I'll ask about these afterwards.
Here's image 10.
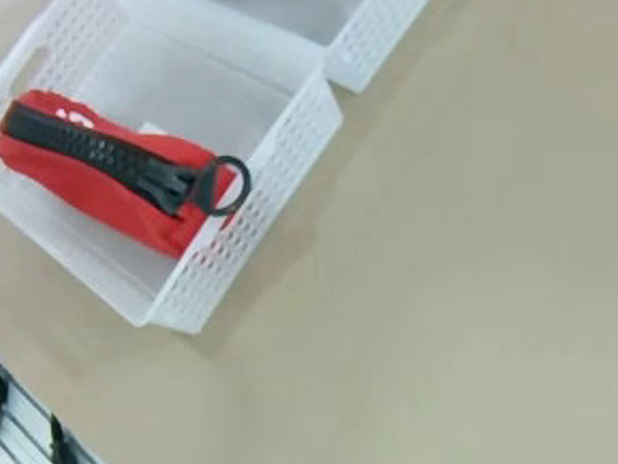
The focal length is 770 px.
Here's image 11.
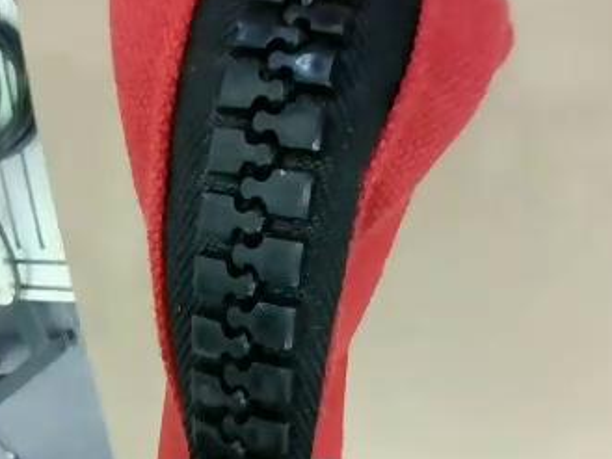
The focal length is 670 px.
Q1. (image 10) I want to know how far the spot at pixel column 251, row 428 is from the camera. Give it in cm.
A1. Approx. 51 cm

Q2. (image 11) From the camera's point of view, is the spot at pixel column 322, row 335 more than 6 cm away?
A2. Yep

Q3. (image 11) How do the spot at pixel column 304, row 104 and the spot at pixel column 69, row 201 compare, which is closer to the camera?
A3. The spot at pixel column 304, row 104

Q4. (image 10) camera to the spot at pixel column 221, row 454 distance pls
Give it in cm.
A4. Approx. 51 cm

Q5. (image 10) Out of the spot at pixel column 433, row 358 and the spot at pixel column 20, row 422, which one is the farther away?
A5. The spot at pixel column 20, row 422

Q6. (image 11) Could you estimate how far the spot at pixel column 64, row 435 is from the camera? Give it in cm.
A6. Approx. 182 cm

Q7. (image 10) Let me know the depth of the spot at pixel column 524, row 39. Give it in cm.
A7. Approx. 54 cm

